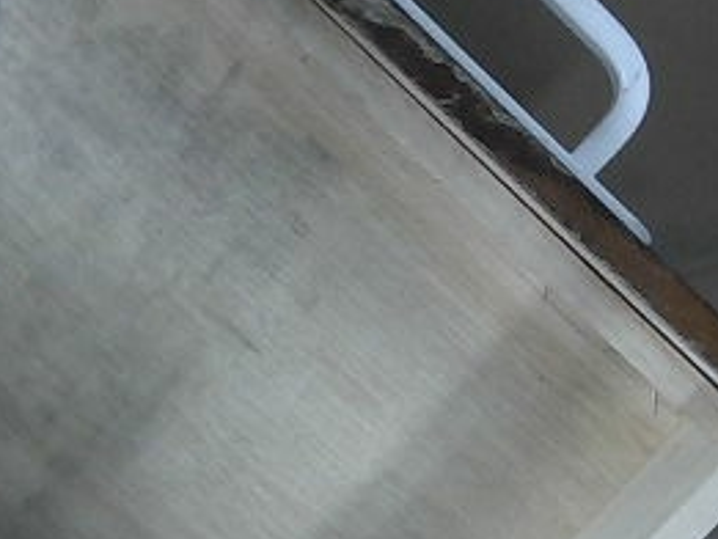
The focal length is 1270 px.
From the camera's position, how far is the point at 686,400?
11.69 inches

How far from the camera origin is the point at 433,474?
34.6 cm

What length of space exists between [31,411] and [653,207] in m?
0.216

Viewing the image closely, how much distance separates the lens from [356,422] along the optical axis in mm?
347

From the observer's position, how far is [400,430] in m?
0.346

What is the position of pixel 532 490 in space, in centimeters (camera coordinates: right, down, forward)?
(4.7, 6.1, 34.3)

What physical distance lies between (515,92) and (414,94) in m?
0.170

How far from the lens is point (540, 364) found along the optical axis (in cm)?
34.1

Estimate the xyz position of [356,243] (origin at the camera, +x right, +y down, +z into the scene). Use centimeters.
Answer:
(0.0, -0.7, 34.4)

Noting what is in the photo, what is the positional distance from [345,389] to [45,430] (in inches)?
3.16

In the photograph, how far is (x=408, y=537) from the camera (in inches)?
13.66

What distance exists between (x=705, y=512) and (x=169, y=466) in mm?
145

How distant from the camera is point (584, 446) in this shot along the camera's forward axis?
341 millimetres

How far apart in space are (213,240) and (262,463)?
0.061 m

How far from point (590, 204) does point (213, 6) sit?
0.126 meters

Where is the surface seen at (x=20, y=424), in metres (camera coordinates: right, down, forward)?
(-0.089, 0.042, 0.353)

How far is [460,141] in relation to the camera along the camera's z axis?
27.7cm

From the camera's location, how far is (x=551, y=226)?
0.278 m
